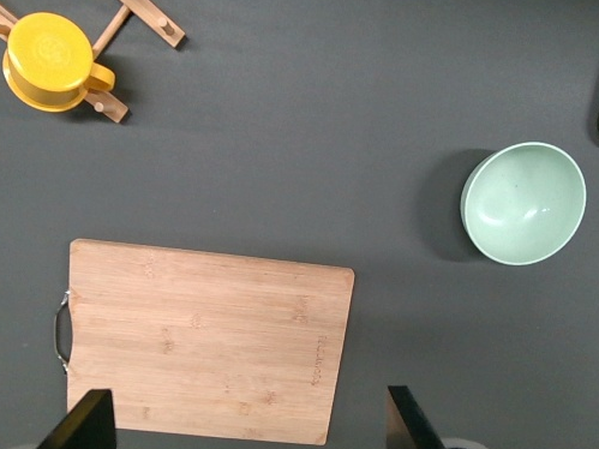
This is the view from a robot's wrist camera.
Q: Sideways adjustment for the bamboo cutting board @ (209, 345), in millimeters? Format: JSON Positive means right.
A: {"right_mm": -77}
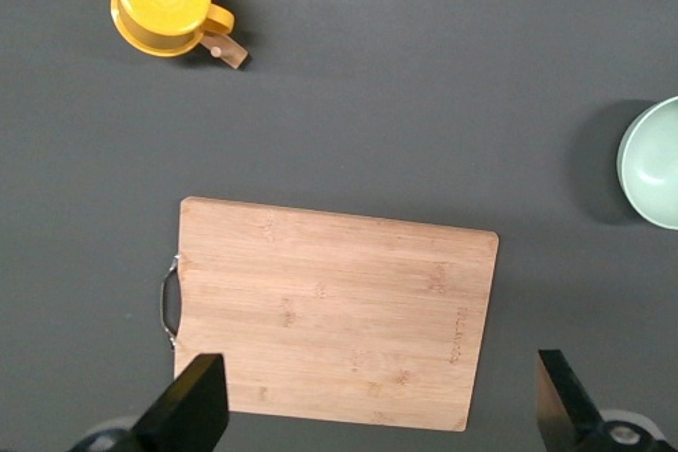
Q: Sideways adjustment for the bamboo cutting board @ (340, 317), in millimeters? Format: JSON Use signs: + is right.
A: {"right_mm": -73}
